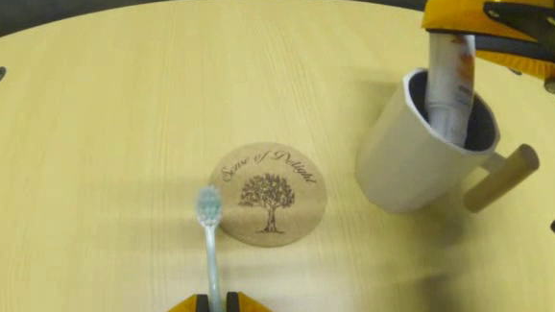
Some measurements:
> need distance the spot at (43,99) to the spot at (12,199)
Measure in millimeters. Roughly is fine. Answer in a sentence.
It comes to 131 mm.
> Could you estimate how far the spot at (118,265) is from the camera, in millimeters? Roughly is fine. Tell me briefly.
Roughly 173 mm from the viewpoint.
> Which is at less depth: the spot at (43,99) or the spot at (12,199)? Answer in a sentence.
The spot at (12,199) is closer to the camera.
